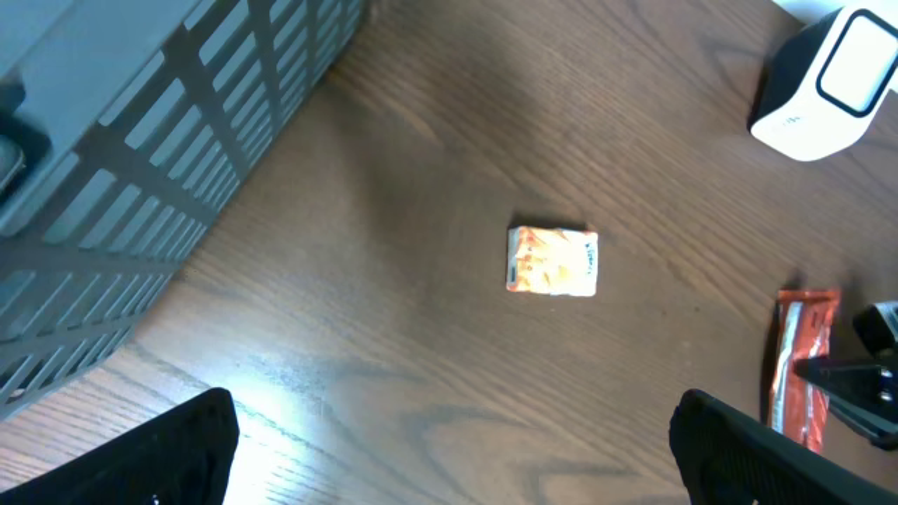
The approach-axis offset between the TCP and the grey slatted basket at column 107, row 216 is 8.8cm.
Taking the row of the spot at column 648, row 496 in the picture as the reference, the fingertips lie above it.
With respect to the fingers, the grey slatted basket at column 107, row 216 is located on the left.
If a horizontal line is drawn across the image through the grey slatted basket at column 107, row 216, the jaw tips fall below it.
